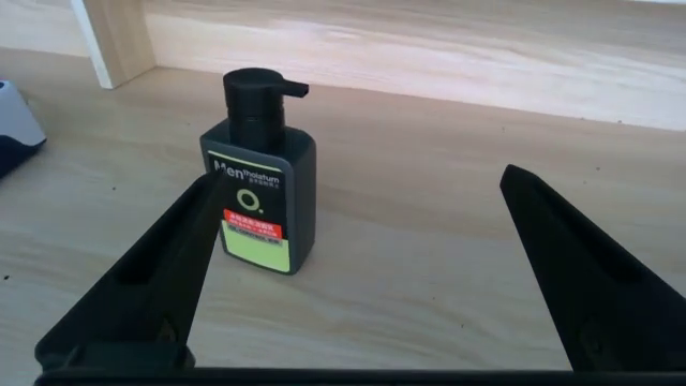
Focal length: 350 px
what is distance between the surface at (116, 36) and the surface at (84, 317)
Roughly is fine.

0.50 metres

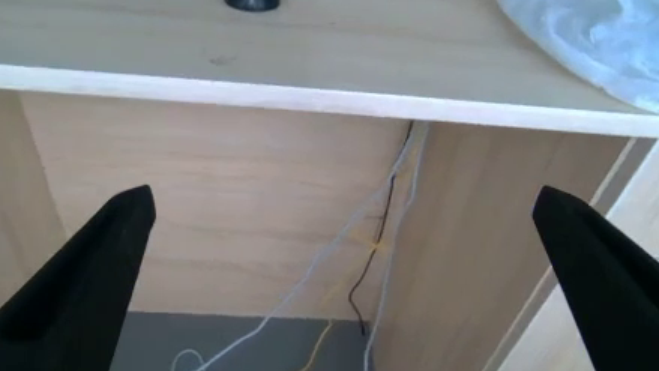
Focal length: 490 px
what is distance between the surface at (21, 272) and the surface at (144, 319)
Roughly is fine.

0.39 metres

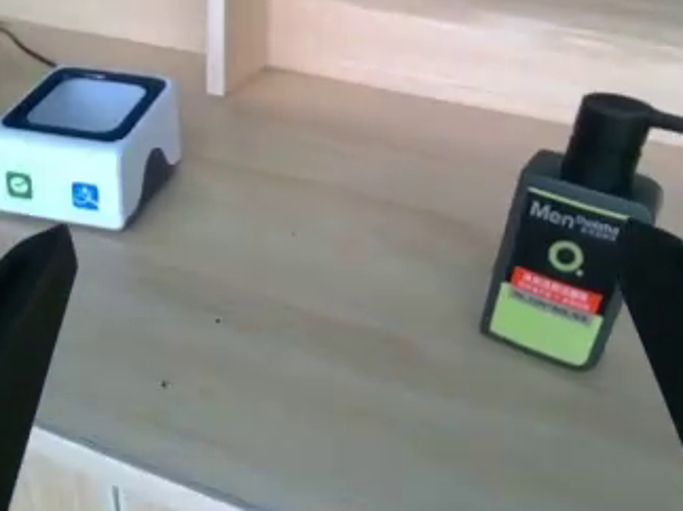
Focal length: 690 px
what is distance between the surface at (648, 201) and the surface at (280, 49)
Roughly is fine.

0.41 metres

